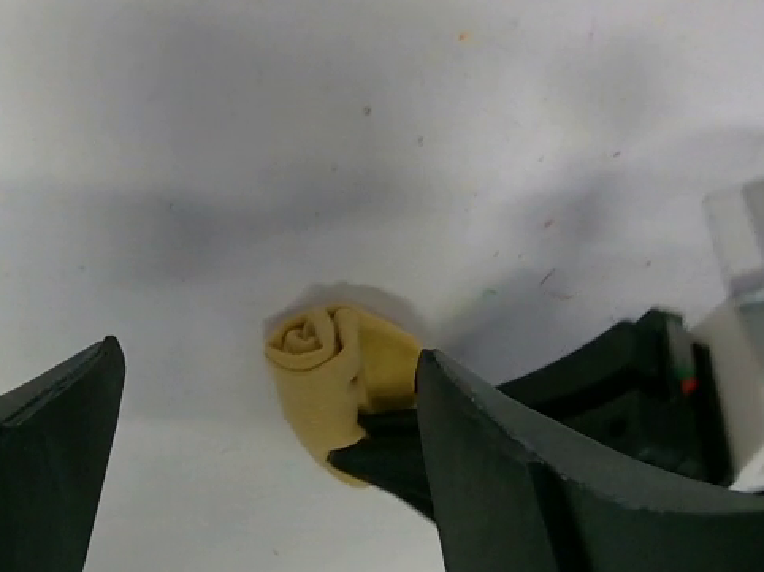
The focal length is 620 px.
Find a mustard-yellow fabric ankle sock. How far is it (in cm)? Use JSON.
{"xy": [344, 362], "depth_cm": 23.4}
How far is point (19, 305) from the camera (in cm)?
20.3
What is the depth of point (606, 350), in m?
0.199
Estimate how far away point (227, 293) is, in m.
0.227
